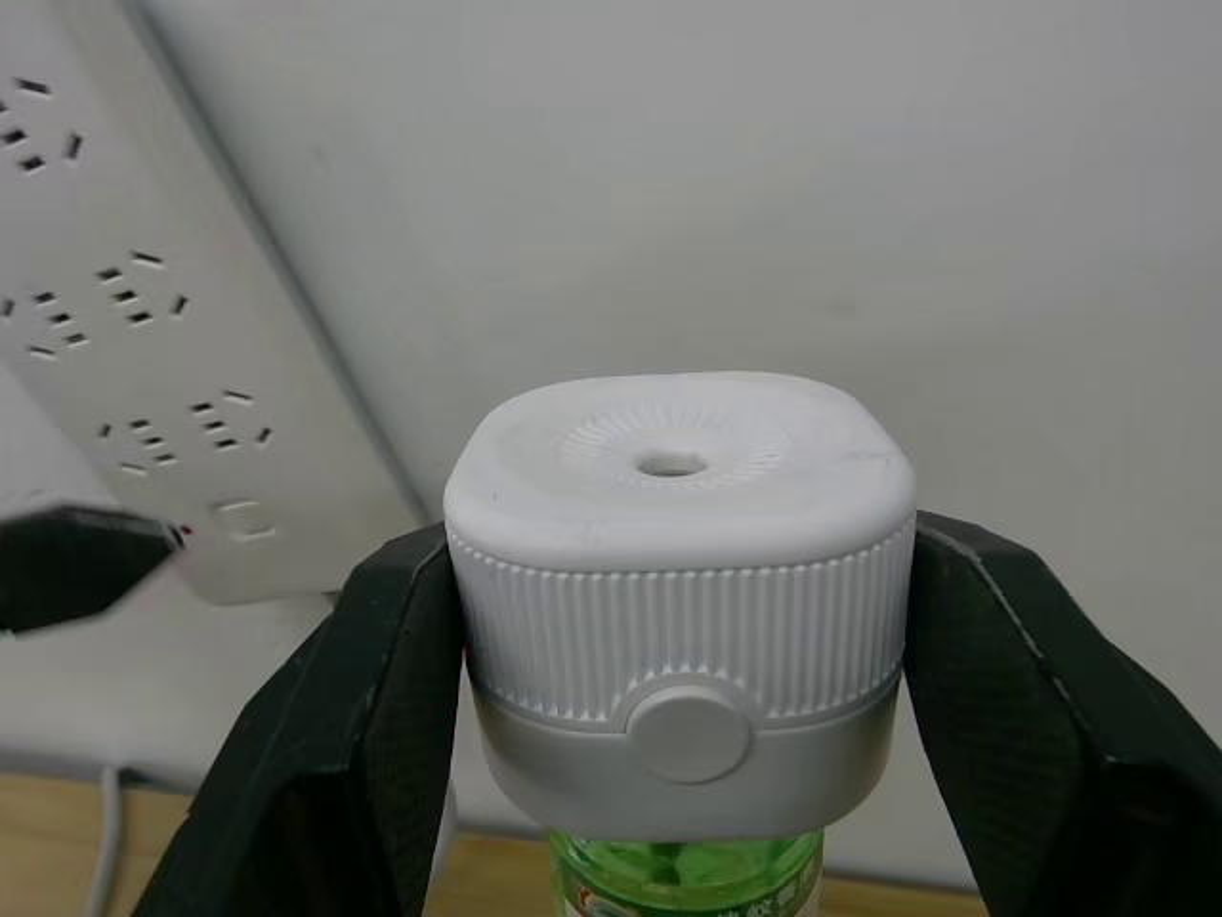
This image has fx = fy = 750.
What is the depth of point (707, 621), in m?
0.07
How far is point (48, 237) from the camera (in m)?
0.20
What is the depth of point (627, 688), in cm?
7.7
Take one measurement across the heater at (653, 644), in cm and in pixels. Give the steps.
Real size ≈ 4.9 cm
Edges: (470, 644), (902, 644)
Size in the image = 902 − 470 = 432 px
